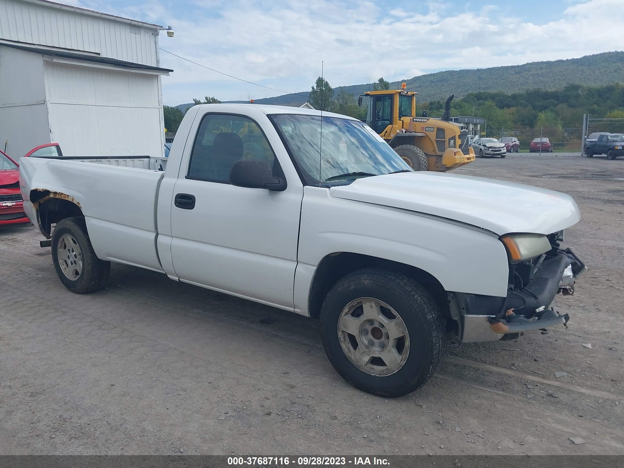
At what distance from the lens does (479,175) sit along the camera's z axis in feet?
69.3

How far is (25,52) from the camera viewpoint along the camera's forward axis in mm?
14445

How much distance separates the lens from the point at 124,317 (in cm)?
502

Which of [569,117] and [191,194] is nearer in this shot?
[191,194]

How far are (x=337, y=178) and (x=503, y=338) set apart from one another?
166 centimetres

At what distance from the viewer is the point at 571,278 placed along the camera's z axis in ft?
12.4

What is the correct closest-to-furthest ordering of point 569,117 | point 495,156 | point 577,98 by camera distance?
1. point 495,156
2. point 569,117
3. point 577,98

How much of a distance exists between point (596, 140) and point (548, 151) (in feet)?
34.0

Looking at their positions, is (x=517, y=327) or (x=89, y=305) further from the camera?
(x=89, y=305)

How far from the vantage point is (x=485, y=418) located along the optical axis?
328 cm

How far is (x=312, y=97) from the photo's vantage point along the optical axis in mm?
4883

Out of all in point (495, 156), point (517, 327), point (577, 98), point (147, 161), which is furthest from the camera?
point (577, 98)

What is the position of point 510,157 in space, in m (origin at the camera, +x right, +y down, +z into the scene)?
(14.62, -5.67, 37.59)

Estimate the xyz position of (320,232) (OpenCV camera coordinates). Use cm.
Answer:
(6, -1, 362)

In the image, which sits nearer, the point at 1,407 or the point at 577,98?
the point at 1,407

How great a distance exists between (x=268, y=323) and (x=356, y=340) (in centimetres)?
153

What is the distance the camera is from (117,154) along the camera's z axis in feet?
55.7

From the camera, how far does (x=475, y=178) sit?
4496 mm

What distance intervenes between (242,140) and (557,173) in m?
19.6

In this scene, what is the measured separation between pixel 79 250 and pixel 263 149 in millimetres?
2717

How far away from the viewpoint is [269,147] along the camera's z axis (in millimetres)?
4008

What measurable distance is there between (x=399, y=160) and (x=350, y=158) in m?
0.75

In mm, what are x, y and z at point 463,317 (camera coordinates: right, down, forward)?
(948, 522, 3195)
